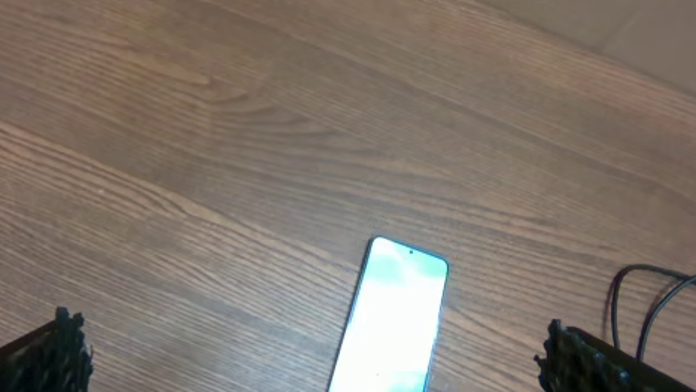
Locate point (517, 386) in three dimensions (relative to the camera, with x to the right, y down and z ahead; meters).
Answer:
(0.145, 0.163, 0.429)

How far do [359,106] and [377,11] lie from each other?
136 millimetres

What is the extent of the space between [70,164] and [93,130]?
0.122ft

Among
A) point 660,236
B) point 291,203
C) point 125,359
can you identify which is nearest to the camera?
point 125,359

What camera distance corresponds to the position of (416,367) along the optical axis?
1.346 feet

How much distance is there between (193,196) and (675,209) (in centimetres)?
51.1

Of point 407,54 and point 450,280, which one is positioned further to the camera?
point 407,54

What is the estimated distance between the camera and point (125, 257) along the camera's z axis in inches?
15.21

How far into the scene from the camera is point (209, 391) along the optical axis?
36.8 centimetres

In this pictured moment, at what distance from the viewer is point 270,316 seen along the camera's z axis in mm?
399

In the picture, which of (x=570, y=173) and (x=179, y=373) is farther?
(x=570, y=173)

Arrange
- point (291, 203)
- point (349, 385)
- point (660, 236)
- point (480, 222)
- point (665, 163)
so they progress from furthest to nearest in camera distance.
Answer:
point (665, 163), point (660, 236), point (480, 222), point (291, 203), point (349, 385)

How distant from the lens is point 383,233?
45.1cm

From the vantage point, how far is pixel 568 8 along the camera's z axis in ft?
1.886

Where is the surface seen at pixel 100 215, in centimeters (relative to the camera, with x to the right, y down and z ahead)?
(-20.7, 1.6, 39.3)

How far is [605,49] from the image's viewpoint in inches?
23.92

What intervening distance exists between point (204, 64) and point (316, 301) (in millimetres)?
255

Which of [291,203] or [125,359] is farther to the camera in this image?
[291,203]

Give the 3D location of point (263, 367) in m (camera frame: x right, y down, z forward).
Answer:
(-0.067, 0.135, 0.383)

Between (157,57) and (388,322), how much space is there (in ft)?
1.087

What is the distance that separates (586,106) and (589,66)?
0.206 feet

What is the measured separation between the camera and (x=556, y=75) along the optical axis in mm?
582

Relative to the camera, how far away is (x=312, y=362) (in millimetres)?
394
